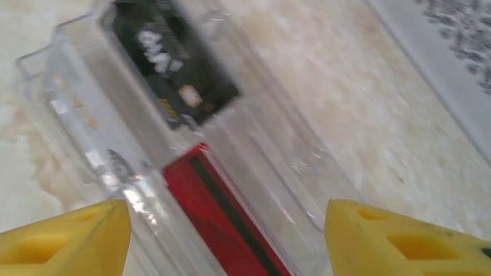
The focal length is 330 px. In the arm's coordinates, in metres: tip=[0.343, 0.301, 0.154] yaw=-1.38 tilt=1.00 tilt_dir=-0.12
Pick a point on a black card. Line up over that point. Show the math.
Black card: at (190, 85)
Going straight down, the gripper lands at: (131, 241)
Error right in the image ≈ 0.005 m
Error up in the image ≈ 0.073 m
Image right, in the arm's axes = (cos(yaw), sin(yaw)) = (cos(-1.38), sin(-1.38)) = (0.190, -0.982)
Image up, in the arm's axes = (-sin(yaw), cos(yaw)) = (0.982, 0.190)
Move = error right × image right + error up × image up = 0.005 × (0.190, -0.982) + 0.073 × (0.982, 0.190) = (0.073, 0.009) m
New position = tip + move = (0.343, 0.301) + (0.073, 0.009) = (0.416, 0.310) m
Length of the move = √(0.073² + 0.009²) = 0.074 m
Lined up already (within 0.02 m)? 0.074 ≥ 0.02, so no
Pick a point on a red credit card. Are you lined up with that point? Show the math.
Red credit card: at (231, 234)
Going straight down, the gripper lands at: (131, 241)
Error right in the image ≈ 0.041 m
Error up in the image ≈ 0.002 m
Image right, in the arm's axes = (cos(yaw), sin(yaw)) = (cos(-1.38), sin(-1.38)) = (0.190, -0.982)
Image up, in the arm's axes = (-sin(yaw), cos(yaw)) = (0.982, 0.190)
Move = error right × image right + error up × image up = 0.041 × (0.190, -0.982) + 0.002 × (0.982, 0.190) = (0.010, -0.040) m
New position = tip + move = (0.343, 0.301) + (0.010, -0.040) = (0.353, 0.261) m
Length of the move = √(0.010² + (-0.040)²) = 0.041 m
Lined up (within 0.02 m)? 0.041 ≥ 0.02, so no
